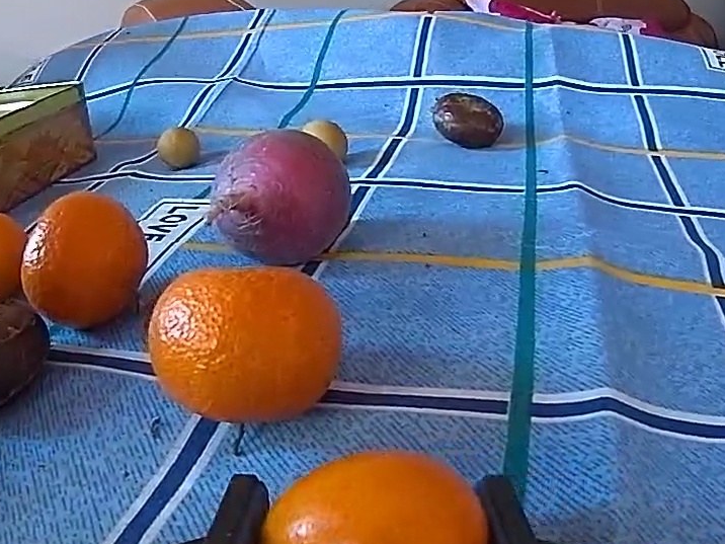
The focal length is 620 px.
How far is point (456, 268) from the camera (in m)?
0.222
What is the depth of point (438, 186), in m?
0.292
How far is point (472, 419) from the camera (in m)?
0.155
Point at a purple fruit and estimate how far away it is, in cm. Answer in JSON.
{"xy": [282, 193], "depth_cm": 20.3}
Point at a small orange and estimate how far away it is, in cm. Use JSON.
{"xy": [377, 542], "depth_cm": 9.0}
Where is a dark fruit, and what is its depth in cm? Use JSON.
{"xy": [461, 117], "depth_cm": 33.5}
